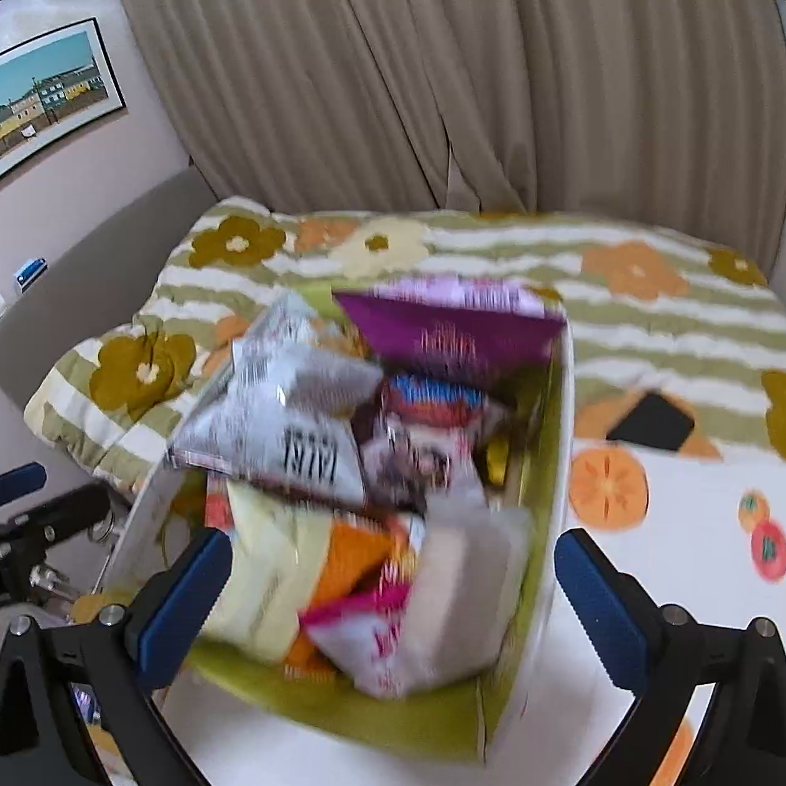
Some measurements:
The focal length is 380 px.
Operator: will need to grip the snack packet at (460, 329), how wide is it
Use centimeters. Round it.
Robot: About 7 centimeters.
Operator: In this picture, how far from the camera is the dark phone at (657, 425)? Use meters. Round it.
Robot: Around 0.51 meters.
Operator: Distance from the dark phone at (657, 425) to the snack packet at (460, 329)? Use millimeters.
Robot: Roughly 488 millimeters in a straight line.
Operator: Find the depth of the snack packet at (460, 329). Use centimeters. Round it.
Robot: About 22 centimeters from the camera.
